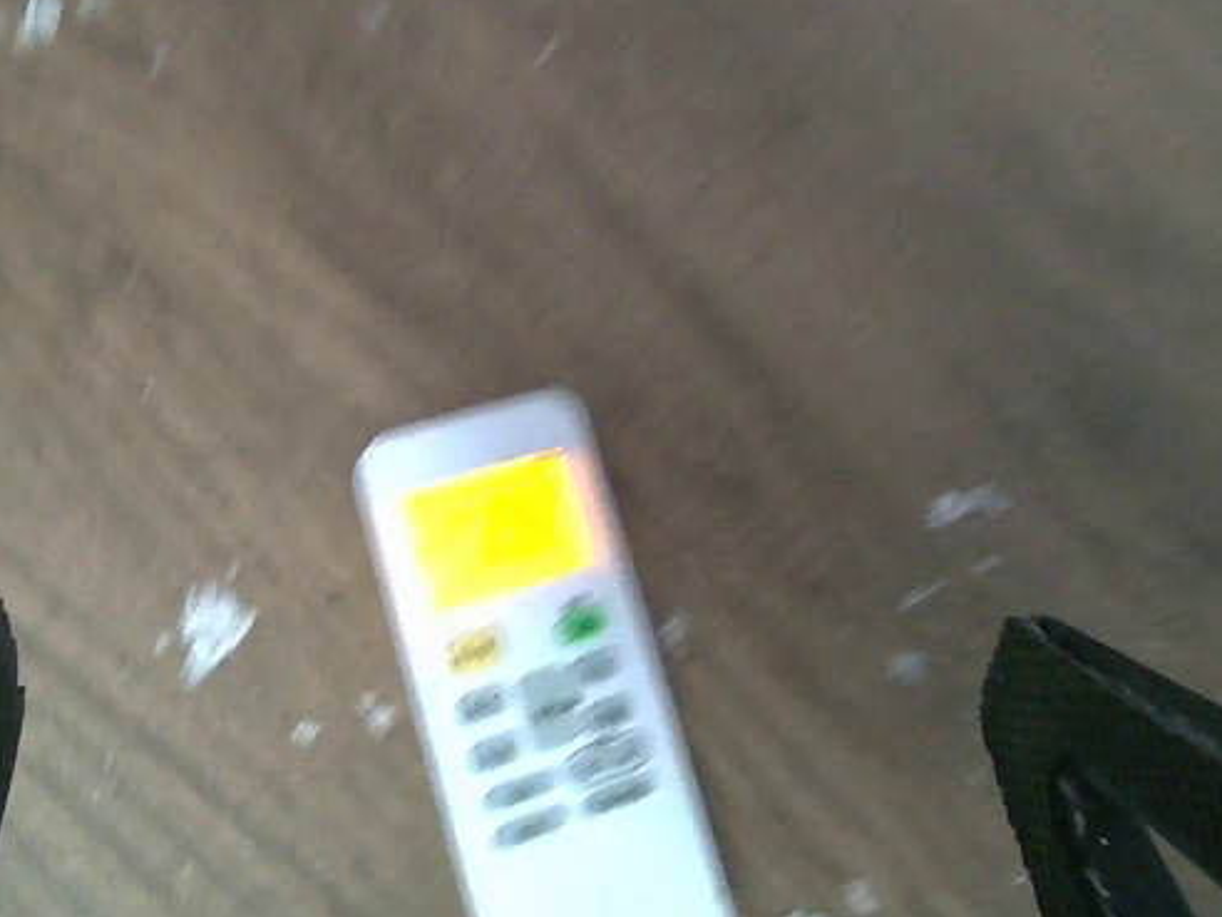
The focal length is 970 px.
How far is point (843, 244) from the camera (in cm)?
27.4
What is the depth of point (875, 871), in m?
0.236
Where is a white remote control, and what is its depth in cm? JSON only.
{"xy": [522, 627], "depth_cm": 22.2}
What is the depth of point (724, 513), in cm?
25.1
